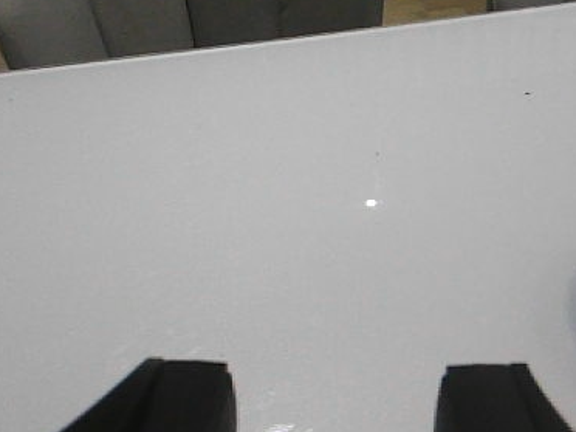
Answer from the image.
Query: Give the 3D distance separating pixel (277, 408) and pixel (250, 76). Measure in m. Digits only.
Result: 0.422
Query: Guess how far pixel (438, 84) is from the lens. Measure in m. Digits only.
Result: 0.718
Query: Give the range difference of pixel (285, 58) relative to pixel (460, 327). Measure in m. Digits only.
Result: 0.334
